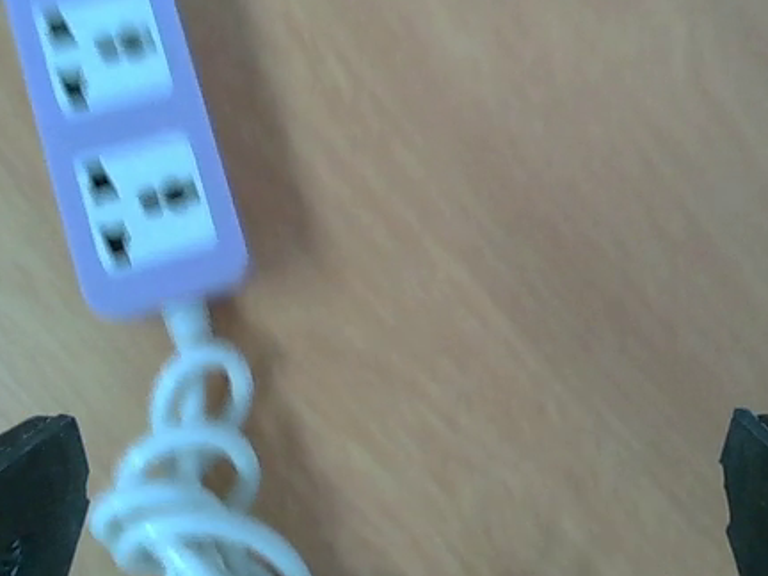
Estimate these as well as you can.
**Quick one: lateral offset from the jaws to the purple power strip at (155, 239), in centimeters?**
left: 7.4

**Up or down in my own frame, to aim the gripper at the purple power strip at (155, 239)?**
down

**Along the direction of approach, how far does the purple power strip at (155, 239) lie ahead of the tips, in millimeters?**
112

